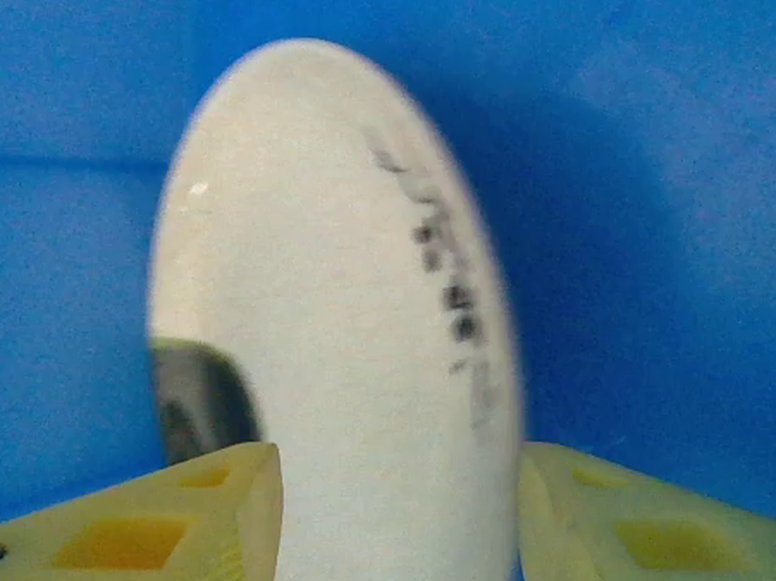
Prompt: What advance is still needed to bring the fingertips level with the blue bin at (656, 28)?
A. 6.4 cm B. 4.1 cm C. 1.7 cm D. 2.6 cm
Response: A

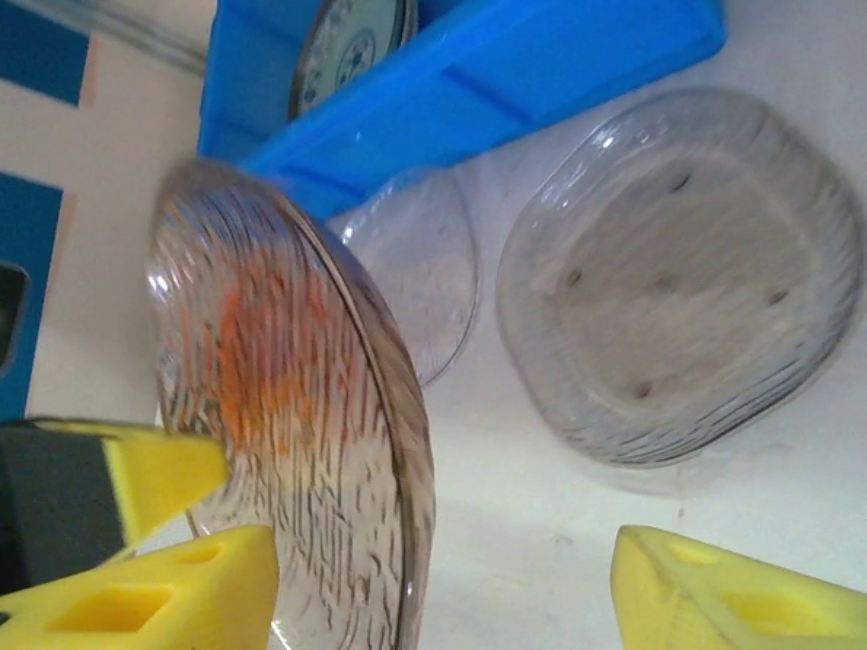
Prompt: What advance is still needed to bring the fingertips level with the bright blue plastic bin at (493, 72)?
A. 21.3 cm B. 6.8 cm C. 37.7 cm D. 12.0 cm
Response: A

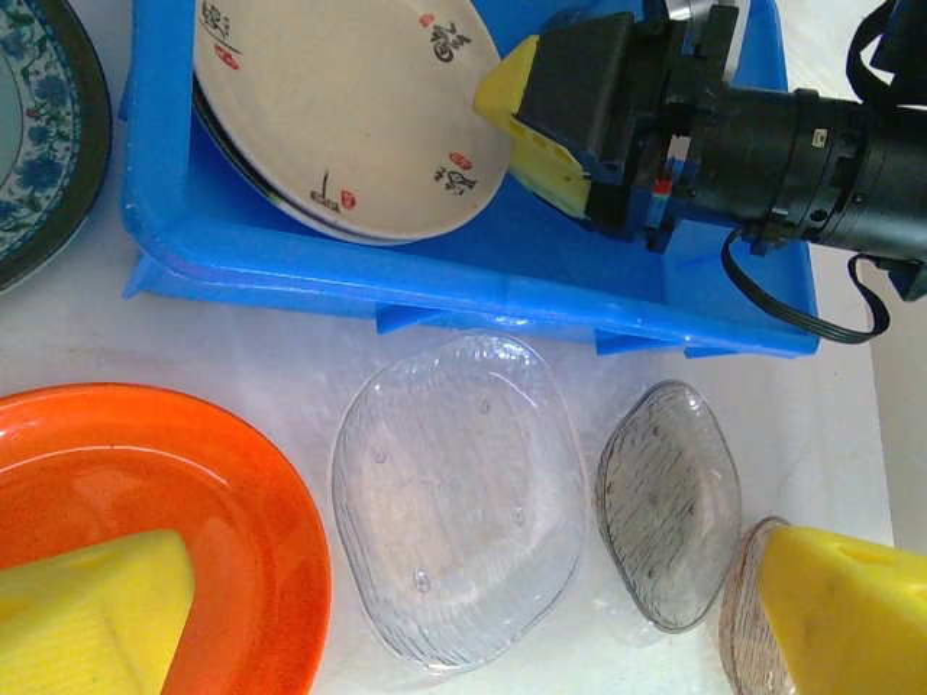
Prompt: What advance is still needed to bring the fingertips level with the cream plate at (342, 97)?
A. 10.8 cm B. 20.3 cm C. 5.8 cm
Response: B

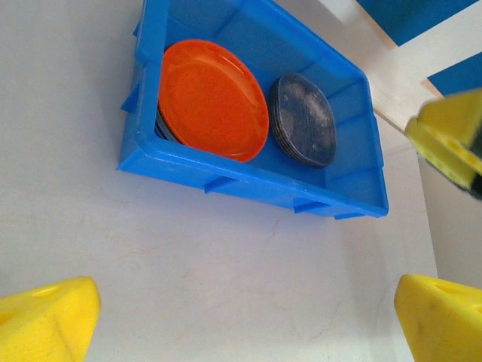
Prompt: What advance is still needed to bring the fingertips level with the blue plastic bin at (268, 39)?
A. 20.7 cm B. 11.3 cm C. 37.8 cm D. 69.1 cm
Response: C

